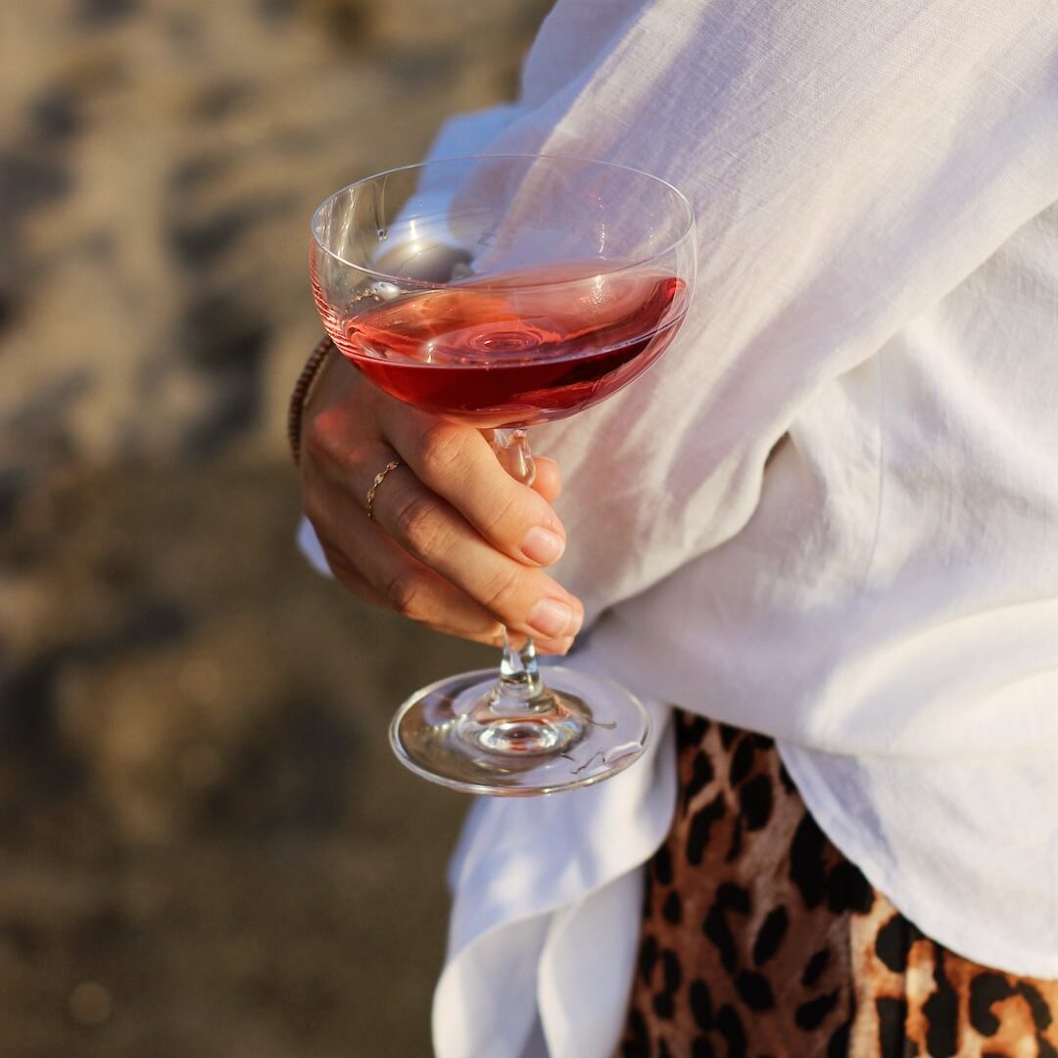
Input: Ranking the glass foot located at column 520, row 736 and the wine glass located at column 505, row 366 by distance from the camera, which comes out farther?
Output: The glass foot
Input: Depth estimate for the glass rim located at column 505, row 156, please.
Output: 566 millimeters
